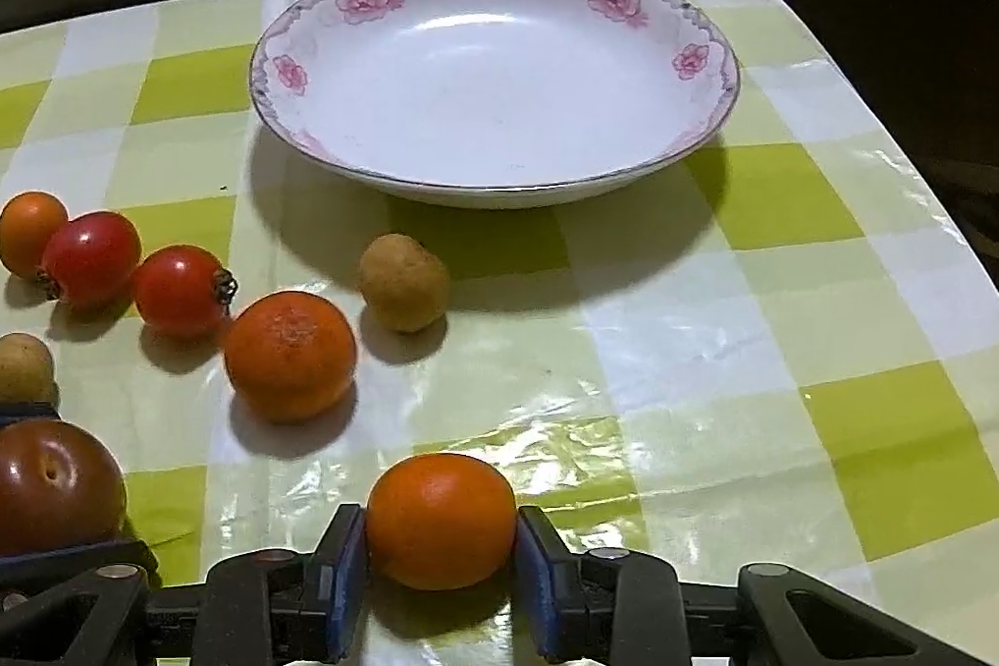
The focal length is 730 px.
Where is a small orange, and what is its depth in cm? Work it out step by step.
Pixel: (440, 512)
Opposite edges: (366, 521), (515, 521)
Apparent size = 515 − 366 = 149 px
Physical size ≈ 2.9 cm
Distance = focal length × physical size / apparent size = 730 × 2.9 / 149 = 14.2 cm
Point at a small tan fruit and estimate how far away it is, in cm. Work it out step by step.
Pixel: (401, 281)
Opposite edges: (375, 240), (431, 323)
Apparent size = √((431 − 375)² + (323 − 240)²) = 100 px
Physical size ≈ 2.9 cm
Distance = focal length × physical size / apparent size = 730 × 2.9 / 100 = 21.2 cm
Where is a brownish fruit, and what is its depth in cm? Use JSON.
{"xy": [41, 485], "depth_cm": 14.4}
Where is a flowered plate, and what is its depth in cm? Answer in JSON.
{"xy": [455, 78], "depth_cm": 28.8}
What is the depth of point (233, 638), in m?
0.07
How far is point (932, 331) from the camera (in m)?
0.20
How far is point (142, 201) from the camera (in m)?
0.26
